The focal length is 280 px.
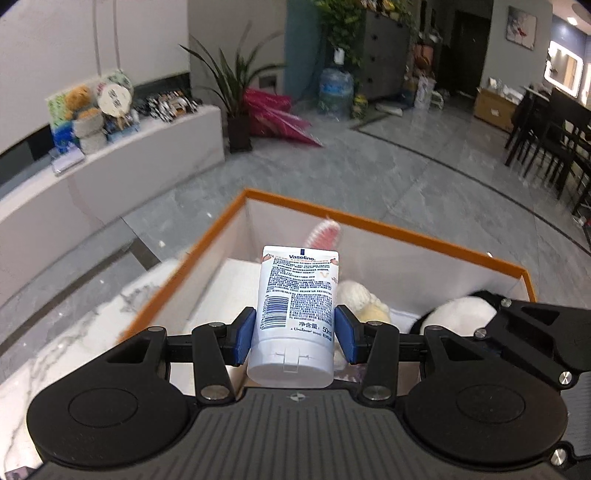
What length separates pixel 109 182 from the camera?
0.870 meters

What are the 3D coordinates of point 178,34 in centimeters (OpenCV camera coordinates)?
(-54.1, -94.7, 85.9)

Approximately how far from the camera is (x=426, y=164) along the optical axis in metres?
1.443

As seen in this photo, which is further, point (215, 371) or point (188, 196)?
point (188, 196)

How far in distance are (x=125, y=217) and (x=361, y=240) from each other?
1105 mm

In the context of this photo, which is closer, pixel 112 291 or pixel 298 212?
pixel 298 212

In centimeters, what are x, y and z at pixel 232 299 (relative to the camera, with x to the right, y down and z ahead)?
(-5.0, 4.0, 20.0)

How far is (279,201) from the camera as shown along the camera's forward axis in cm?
23.2

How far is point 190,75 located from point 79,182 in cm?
74.0

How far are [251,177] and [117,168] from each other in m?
0.599

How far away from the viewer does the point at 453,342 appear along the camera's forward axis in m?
0.081

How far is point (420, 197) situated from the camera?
3.843 ft

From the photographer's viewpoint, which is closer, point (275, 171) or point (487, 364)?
point (487, 364)

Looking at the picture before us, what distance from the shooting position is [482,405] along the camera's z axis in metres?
0.046

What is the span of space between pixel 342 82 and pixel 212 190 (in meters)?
1.337

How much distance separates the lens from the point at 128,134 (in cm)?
91.4

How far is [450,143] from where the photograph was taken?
178.4 cm
